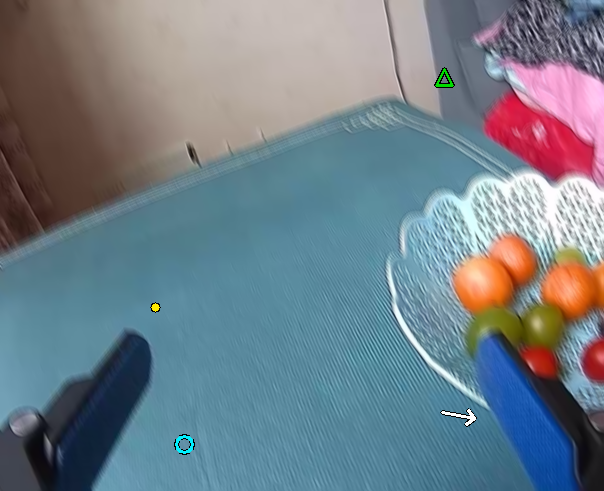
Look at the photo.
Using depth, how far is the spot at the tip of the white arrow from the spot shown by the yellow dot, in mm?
about 275 mm
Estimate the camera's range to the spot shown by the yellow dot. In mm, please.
about 347 mm
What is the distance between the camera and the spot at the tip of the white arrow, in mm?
about 204 mm
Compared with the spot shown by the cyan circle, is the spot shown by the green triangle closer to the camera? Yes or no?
no
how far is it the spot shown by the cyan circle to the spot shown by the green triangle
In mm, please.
about 1775 mm
